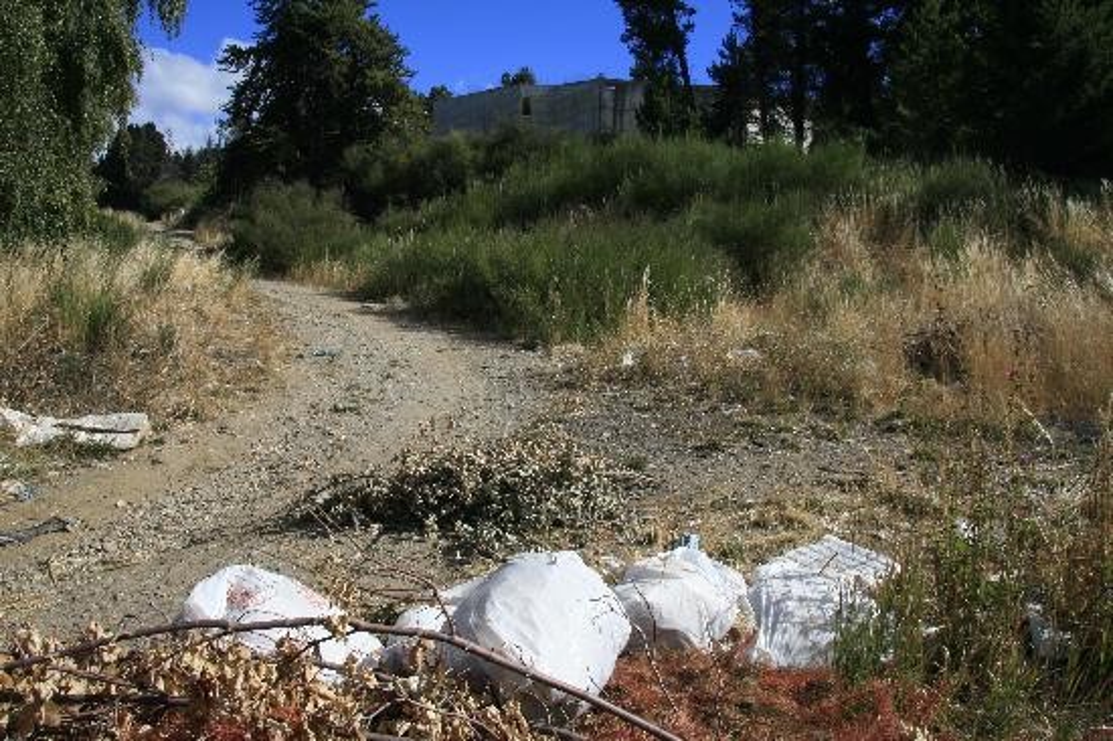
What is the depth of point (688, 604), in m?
3.156
